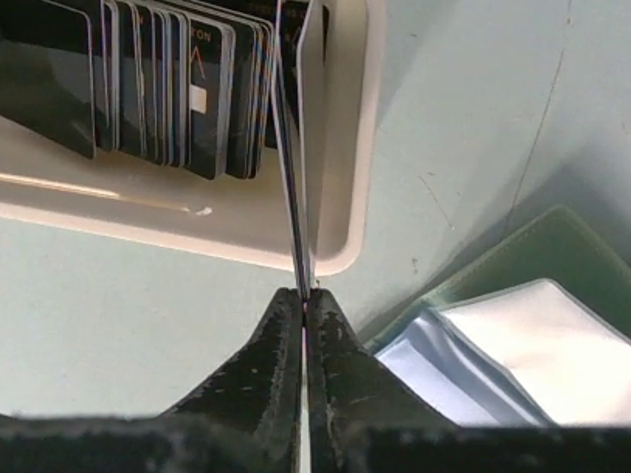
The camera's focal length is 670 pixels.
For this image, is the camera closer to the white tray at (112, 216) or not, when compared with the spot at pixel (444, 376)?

Yes

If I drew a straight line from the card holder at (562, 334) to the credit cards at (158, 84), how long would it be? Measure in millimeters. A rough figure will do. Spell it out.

One hundred sixty-nine millimetres

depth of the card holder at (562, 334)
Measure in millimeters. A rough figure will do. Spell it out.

Two hundred forty-six millimetres

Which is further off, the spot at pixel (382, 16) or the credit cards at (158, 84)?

The credit cards at (158, 84)

